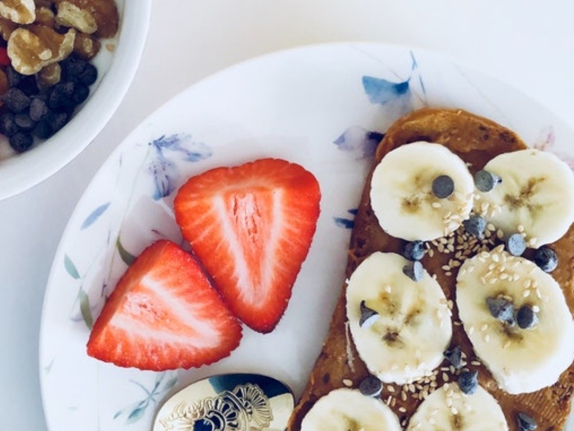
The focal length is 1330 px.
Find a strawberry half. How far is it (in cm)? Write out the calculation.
Pixel: (251, 232)
Endpoints: (245, 164), (260, 331)
Size in the image = sqrt((260 - 245)^2 + (331 - 164)^2) = 168 px
Physical size: about 4.4 cm
Depth = focal length * physical size / size in the image = 1330 * 4.4 / 168 = 34.8 cm
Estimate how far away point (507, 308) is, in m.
0.343
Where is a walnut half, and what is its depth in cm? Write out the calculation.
Pixel: (38, 47)
Endpoints: (9, 54), (73, 40)
Size in the image = sqrt((73 - 9)^2 + (54 - 40)^2) = 66 px
Physical size: about 1.6 cm
Depth = focal length * physical size / size in the image = 1330 * 1.6 / 66 = 32.2 cm
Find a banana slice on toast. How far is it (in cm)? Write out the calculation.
Pixel: (397, 318)
Endpoints: (376, 253), (417, 378)
Size in the image = sqrt((417 - 376)^2 + (378 - 253)^2) = 132 px
Physical size: about 3.5 cm
Depth = focal length * physical size / size in the image = 1330 * 3.5 / 132 = 35.3 cm
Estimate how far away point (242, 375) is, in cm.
35.8
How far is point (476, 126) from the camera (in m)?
0.352
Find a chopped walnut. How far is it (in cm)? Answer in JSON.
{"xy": [82, 3], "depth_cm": 33.4}
